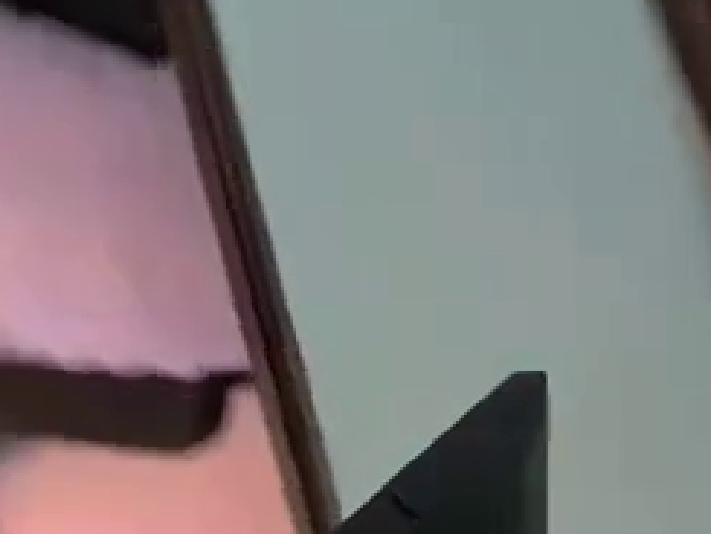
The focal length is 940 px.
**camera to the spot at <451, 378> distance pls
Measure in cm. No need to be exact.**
20 cm.

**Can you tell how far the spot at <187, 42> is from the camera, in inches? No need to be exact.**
9 in.

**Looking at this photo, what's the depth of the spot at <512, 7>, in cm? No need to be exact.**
17 cm.

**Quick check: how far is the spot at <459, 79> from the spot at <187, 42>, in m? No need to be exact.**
0.07 m.

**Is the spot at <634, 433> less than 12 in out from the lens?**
Yes.

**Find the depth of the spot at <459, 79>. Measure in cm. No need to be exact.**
18 cm.

